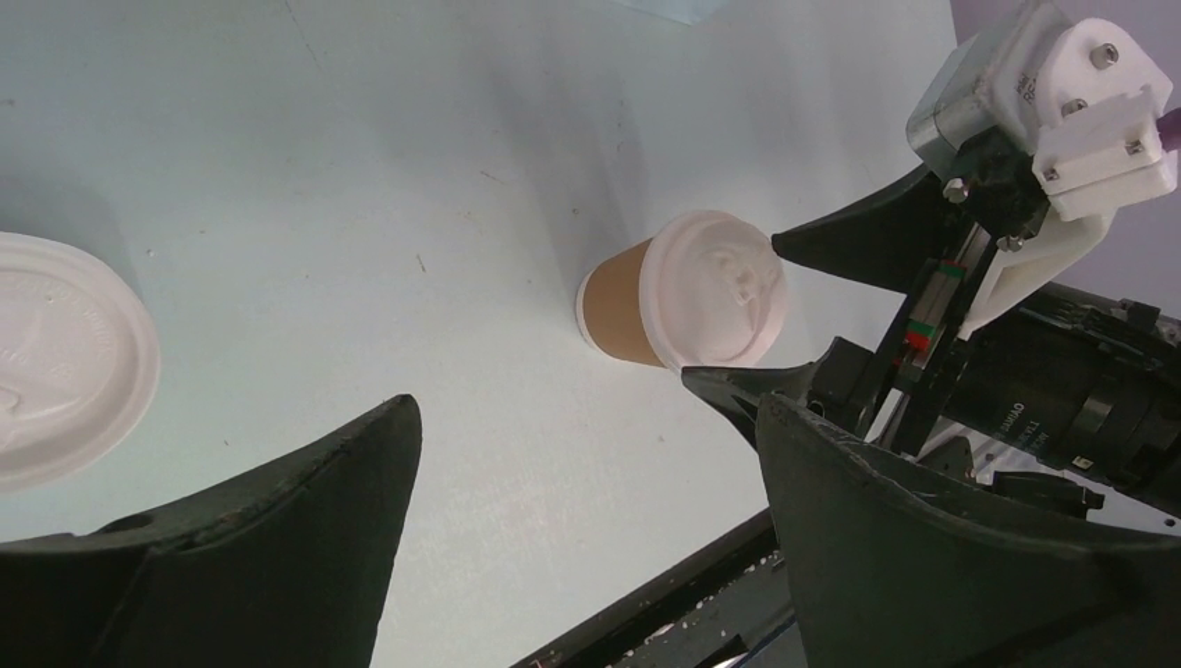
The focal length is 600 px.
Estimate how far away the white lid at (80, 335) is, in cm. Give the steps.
True span ≈ 8.1 cm
Opposite edges: (80, 251), (80, 468)
Apparent span = 468 − 251 = 217 px
Depth = focal length × true span / apparent span = 600 × 8.1 / 217 = 22.4 cm
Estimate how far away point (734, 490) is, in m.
0.445
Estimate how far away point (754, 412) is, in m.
0.244
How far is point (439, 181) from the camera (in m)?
0.332
